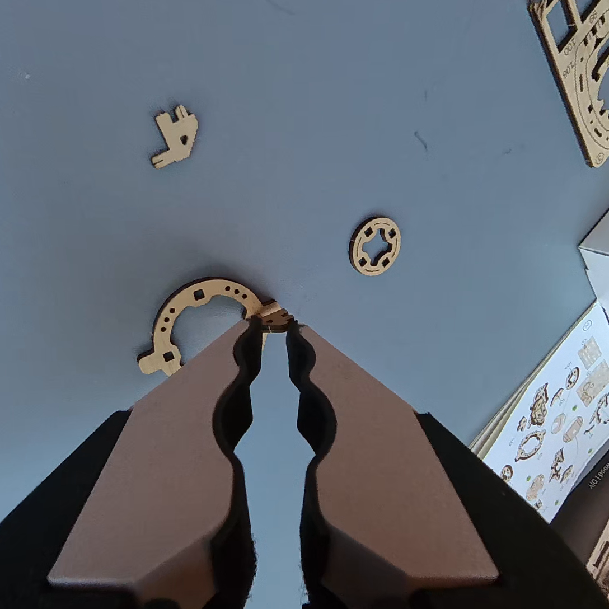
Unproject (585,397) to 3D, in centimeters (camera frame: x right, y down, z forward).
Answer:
(18.4, 6.5, 30.2)

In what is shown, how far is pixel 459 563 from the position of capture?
6.3cm

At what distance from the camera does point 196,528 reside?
66 millimetres

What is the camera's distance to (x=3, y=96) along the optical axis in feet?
0.36

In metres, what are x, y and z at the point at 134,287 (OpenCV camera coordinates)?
(-0.053, -0.004, 0.139)

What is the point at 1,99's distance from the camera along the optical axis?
0.11 m

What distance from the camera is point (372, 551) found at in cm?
6.3

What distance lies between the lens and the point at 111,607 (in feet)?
0.18

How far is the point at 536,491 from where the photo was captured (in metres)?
0.30

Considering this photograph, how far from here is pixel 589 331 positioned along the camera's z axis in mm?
272

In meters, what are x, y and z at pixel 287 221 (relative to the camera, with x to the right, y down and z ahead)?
(-0.006, -0.026, 0.158)

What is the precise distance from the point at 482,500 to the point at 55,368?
0.12m

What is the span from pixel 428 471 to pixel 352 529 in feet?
0.07

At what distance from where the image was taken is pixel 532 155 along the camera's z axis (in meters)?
0.20
